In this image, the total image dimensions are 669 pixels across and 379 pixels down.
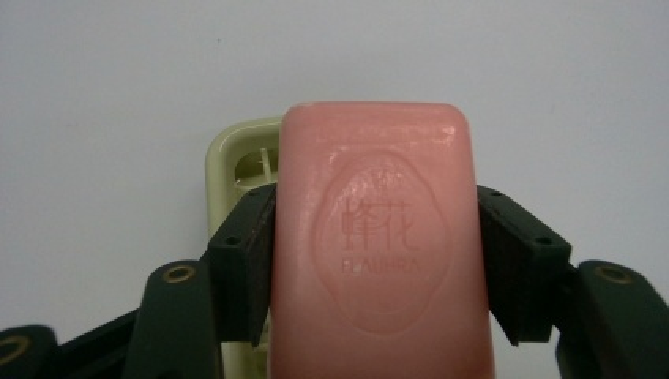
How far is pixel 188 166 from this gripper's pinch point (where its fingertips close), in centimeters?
11.2

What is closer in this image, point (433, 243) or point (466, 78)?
point (433, 243)

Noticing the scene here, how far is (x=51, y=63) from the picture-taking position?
0.206 metres

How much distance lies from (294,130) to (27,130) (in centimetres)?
18.9

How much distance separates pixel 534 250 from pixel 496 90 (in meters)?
0.172

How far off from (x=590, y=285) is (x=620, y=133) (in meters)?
0.191

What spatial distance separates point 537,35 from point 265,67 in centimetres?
18.5

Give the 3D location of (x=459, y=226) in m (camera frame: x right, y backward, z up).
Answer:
(0.030, -0.080, -0.009)

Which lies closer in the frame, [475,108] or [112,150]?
[112,150]

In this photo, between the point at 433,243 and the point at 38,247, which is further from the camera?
the point at 38,247

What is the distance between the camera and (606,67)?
22.1 cm

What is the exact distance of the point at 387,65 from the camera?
0.706 feet

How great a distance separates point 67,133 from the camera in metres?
0.186

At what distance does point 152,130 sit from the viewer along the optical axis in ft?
0.621

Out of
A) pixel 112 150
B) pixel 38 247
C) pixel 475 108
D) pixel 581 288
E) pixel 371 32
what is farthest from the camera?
pixel 371 32

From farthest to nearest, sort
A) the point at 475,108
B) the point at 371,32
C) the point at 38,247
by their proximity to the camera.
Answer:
the point at 371,32, the point at 475,108, the point at 38,247

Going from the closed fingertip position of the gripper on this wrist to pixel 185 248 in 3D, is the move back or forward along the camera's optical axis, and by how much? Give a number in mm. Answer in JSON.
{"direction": "forward", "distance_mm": 50}

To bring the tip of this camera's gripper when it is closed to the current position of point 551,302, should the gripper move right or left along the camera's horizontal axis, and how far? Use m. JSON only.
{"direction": "right", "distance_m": 0.034}

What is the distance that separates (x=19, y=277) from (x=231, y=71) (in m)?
0.148

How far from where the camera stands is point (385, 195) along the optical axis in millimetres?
79

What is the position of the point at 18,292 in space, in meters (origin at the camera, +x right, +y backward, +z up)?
(-0.141, -0.152, -0.047)

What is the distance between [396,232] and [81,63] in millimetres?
229

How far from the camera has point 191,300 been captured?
0.058m

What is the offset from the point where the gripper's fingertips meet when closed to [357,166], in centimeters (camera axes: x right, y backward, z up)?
(-0.5, 3.1, 1.2)

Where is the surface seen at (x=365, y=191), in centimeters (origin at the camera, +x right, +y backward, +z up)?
(0.8, -8.0, -0.1)

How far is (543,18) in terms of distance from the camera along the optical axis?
0.240 metres

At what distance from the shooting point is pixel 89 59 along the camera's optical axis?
0.684 feet
